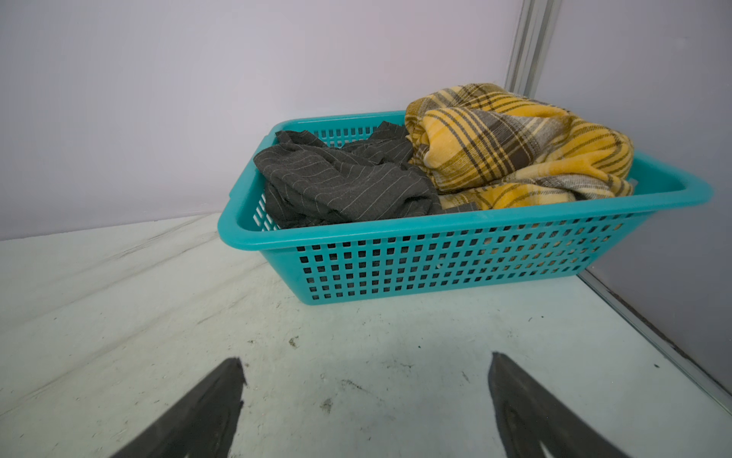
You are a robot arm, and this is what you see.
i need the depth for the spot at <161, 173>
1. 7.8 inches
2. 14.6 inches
2.
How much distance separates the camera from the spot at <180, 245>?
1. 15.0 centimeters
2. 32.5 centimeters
2.
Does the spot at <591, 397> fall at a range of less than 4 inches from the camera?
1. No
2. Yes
1.
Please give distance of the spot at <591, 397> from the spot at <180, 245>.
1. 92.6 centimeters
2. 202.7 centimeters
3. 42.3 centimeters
3.
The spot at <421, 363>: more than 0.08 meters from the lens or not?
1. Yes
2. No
1.
